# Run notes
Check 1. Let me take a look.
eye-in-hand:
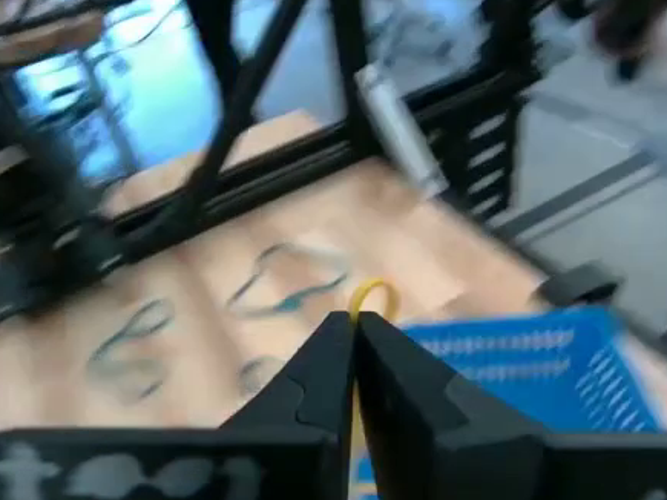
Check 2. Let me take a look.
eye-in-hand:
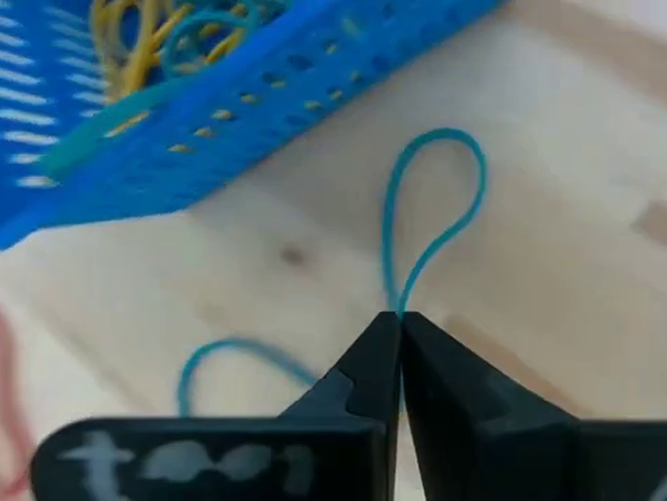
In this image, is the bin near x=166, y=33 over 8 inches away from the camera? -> no
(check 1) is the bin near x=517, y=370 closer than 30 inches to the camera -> yes
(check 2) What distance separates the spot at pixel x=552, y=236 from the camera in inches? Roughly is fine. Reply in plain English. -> It's roughly 4 inches from the lens.
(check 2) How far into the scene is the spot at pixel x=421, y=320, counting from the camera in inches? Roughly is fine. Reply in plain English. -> Approximately 4 inches.
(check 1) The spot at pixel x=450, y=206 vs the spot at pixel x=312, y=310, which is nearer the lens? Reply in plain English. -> The spot at pixel x=312, y=310 is nearer the lens.
